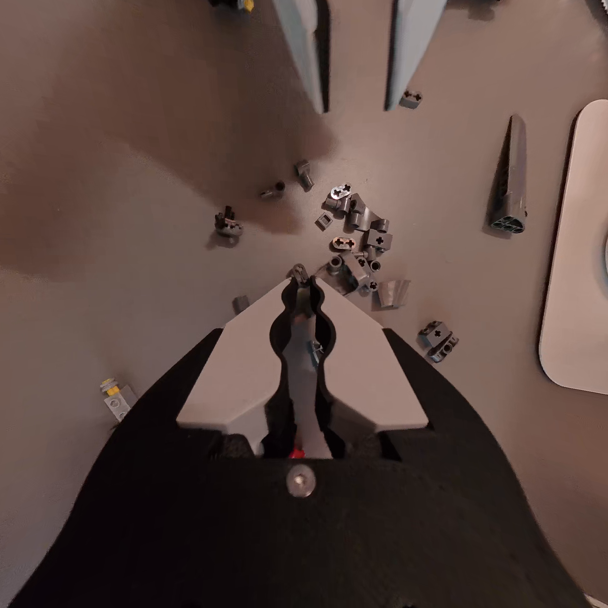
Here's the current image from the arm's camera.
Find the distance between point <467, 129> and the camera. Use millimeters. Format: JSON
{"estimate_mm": 182}
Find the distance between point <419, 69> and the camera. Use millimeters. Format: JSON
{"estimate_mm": 175}
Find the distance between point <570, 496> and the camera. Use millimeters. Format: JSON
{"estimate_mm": 199}
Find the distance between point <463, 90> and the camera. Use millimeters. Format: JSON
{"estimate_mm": 181}
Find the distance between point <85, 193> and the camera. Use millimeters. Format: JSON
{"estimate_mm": 137}
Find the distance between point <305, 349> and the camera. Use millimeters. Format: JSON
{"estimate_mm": 160}
